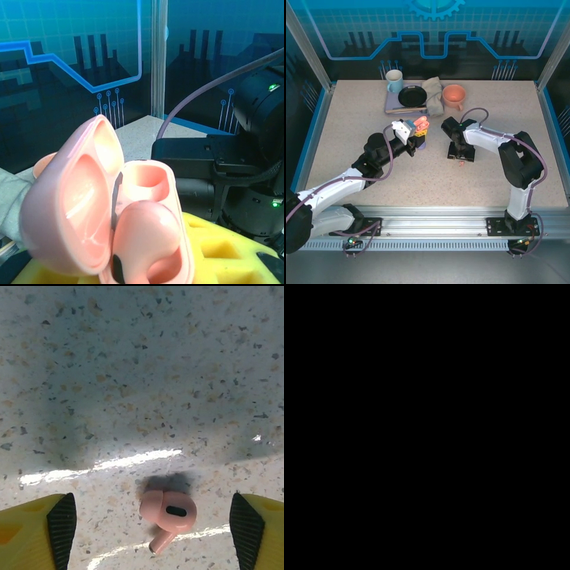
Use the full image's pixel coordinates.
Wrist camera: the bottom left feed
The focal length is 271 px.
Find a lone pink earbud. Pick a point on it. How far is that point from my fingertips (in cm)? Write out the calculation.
Where the fingertips would meet: at (152, 507), depth ≈ 9.3 cm
Lone pink earbud: at (167, 509), depth ≈ 10.5 cm
Ahead = object depth − fingertip depth = 10.5 − 9.3 = 1.2 cm
Right of the fingertips ≈ 0.6 cm
Down from the fingertips ≈ 0.5 cm
Straight-line distance = √(ahead² + right² + down²) = √(1.2² + 0.6² + 0.5²) = 1.4 cm
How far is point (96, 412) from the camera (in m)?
0.098
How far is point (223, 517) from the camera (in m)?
0.118
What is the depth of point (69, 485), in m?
0.109
